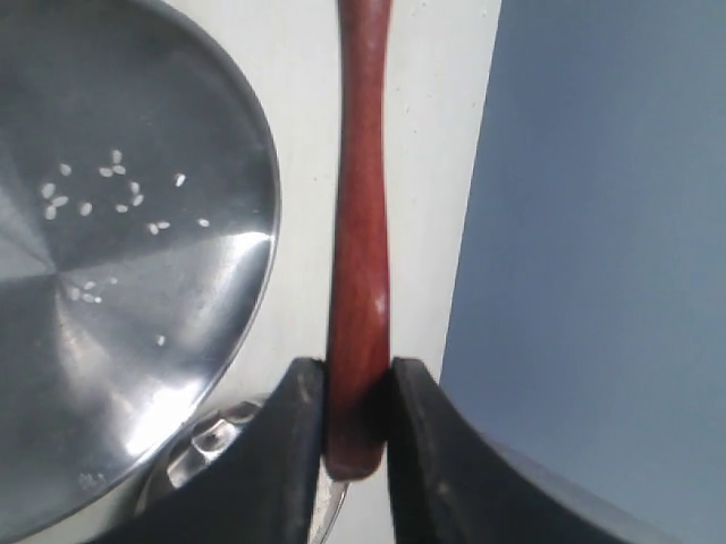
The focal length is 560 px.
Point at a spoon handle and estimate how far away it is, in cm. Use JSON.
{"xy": [361, 227], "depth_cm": 10.7}
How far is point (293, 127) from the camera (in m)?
0.29
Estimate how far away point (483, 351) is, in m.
0.99
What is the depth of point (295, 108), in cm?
28.6
